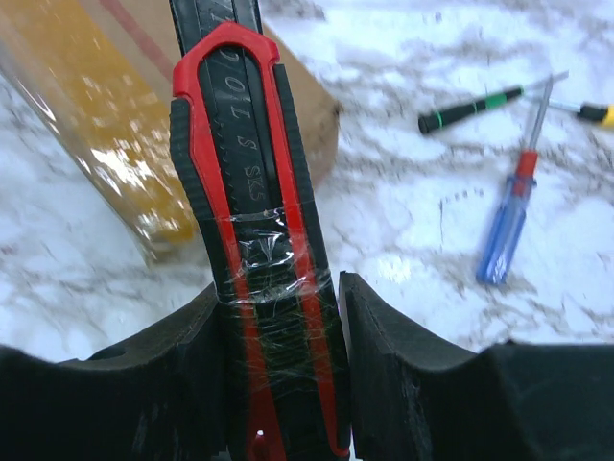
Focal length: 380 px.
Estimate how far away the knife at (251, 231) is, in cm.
9.8
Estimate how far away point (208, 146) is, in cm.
9.0
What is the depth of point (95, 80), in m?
0.191
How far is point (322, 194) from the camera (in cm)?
33.1
